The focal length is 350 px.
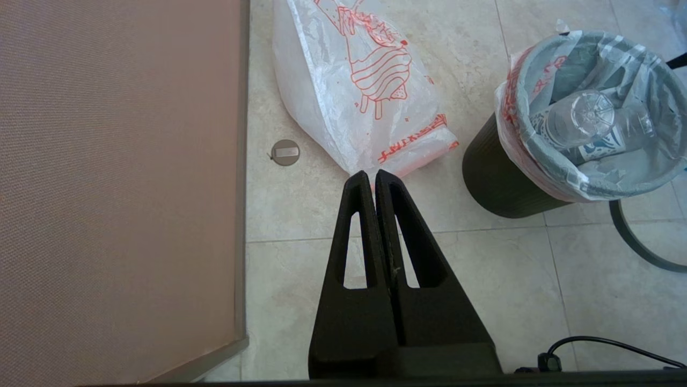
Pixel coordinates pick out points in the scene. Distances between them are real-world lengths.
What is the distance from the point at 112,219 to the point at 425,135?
20.06 inches

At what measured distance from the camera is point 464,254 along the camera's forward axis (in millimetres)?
687

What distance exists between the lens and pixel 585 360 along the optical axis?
644 millimetres

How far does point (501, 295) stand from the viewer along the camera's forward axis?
2.194ft

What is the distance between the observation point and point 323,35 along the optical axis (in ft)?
2.125

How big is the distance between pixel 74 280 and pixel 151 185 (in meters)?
0.131

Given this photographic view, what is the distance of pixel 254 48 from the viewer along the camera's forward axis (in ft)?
2.641

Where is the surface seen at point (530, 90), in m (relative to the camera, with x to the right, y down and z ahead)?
(0.283, -0.165, 0.522)

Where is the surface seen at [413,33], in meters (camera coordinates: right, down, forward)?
(0.173, -0.412, 0.860)

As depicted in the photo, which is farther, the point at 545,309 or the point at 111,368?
the point at 545,309

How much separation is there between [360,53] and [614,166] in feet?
1.533

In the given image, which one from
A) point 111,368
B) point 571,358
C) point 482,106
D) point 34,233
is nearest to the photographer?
point 34,233

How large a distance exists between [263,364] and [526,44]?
37.19 inches

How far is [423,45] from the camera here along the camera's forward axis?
0.849m

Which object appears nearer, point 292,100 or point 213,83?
point 213,83

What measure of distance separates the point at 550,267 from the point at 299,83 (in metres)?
0.615

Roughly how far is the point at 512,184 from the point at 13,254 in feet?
1.965

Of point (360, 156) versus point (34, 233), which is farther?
point (360, 156)

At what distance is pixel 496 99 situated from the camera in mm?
496

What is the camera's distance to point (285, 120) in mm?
753

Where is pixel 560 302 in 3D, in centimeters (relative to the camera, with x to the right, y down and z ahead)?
(42.1, 20.2, 67.0)

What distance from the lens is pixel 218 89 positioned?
0.583 meters

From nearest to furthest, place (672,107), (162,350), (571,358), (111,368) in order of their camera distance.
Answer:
(111,368) → (162,350) → (672,107) → (571,358)
